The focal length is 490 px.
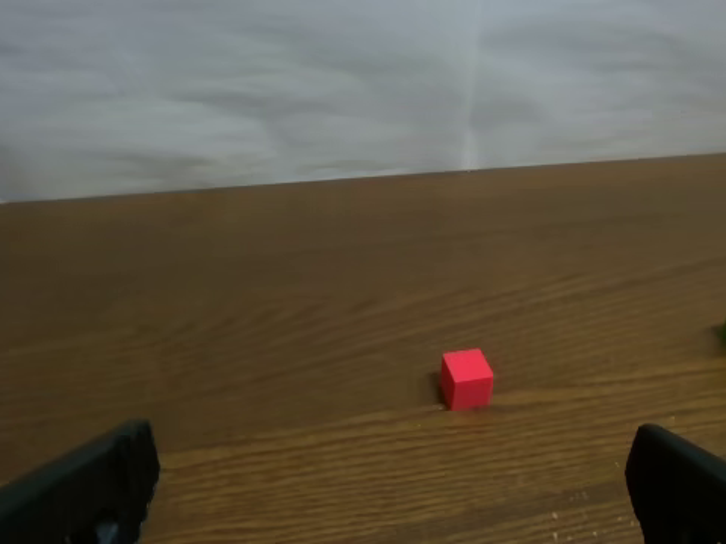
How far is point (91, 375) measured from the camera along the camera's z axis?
34.0 cm

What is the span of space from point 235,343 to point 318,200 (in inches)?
10.03

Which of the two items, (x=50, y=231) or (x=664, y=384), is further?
(x=50, y=231)

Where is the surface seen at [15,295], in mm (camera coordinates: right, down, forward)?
(-288, 19, 418)

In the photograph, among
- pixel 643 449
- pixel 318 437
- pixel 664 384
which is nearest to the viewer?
pixel 643 449

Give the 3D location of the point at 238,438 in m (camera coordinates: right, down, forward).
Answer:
(-0.074, 0.099, 0.294)

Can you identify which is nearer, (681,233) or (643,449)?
(643,449)

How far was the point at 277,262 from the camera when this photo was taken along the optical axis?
0.46 m

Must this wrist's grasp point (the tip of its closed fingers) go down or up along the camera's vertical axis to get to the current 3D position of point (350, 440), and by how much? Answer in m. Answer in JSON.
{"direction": "down", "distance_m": 0.064}

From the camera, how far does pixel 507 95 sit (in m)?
0.61

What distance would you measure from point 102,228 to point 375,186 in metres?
0.30

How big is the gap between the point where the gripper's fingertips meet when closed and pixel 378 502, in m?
0.18

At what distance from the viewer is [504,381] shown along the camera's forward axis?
328mm

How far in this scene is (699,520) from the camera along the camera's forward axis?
0.223 feet

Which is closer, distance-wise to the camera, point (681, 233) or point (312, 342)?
point (312, 342)

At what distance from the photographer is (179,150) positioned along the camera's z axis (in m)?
0.57

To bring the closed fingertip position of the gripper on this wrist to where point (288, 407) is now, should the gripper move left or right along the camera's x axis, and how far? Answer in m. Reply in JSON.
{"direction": "left", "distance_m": 0.052}

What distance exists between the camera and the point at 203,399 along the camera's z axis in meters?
0.32

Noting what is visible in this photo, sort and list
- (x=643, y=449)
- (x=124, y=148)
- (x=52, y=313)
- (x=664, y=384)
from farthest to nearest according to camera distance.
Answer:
(x=124, y=148), (x=52, y=313), (x=664, y=384), (x=643, y=449)

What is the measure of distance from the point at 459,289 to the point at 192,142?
1.163ft

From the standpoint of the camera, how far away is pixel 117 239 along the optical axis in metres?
0.50

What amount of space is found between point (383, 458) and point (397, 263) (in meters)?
0.21

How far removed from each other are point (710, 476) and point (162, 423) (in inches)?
11.76

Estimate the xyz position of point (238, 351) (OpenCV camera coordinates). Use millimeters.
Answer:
(-90, 57, 359)

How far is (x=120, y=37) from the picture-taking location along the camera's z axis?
0.50 metres

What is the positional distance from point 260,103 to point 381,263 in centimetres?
25.0

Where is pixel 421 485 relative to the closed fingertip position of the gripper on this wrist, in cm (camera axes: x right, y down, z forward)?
(2.7, 8.1, 16.9)
